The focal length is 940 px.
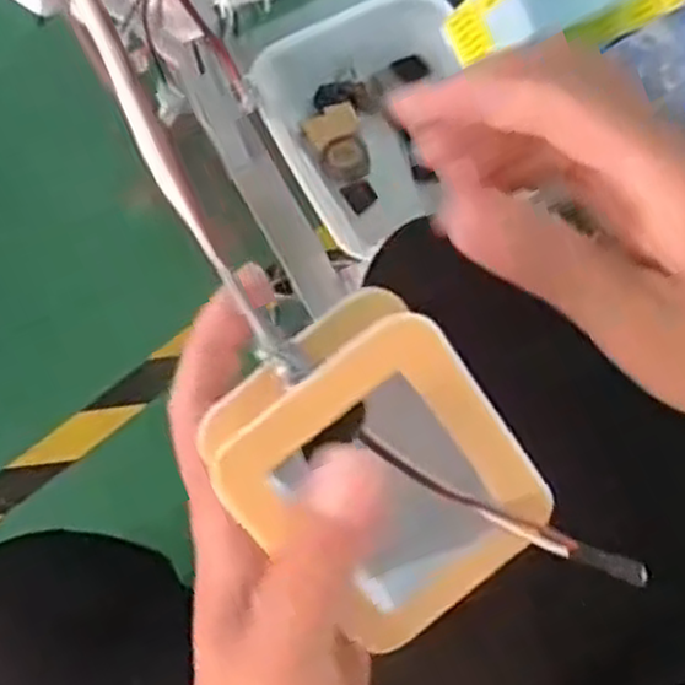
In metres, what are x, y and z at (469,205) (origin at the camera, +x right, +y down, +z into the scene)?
(0.035, -0.037, 0.257)

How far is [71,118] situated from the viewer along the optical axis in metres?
1.203

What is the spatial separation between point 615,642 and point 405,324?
0.814 feet

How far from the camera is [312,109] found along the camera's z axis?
43.63 inches

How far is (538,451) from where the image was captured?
0.400 m

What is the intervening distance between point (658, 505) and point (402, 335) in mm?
215

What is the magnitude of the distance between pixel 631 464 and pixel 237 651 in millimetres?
223

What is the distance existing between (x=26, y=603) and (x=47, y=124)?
2.402ft

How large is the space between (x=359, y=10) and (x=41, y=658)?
0.797 meters

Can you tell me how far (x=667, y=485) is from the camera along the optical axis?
1.255 ft

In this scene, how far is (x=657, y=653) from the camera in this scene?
1.286 ft

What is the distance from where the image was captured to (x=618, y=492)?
1.293ft

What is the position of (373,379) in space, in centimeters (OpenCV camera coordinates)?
(0.8, 0.9, 22.3)

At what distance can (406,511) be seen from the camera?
261 mm

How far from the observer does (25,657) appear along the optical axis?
2.040 ft

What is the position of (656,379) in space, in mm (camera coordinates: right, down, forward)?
(89, 11, 261)

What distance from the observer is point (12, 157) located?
1182 millimetres
